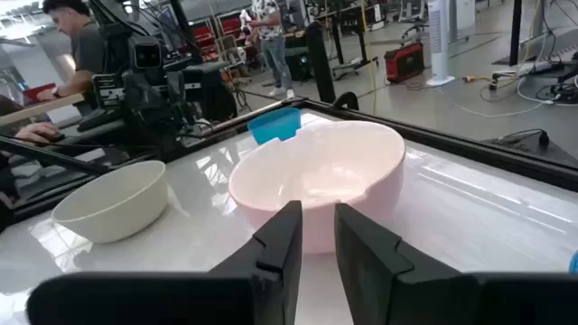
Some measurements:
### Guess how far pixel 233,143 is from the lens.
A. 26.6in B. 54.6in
A.

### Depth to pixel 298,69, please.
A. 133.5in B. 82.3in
A.

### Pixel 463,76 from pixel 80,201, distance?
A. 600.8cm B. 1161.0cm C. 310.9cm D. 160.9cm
C.

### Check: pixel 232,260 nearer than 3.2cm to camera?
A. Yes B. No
B.

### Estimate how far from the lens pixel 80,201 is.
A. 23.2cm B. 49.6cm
B.

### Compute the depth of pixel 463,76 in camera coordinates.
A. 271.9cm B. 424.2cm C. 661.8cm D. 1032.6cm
A.

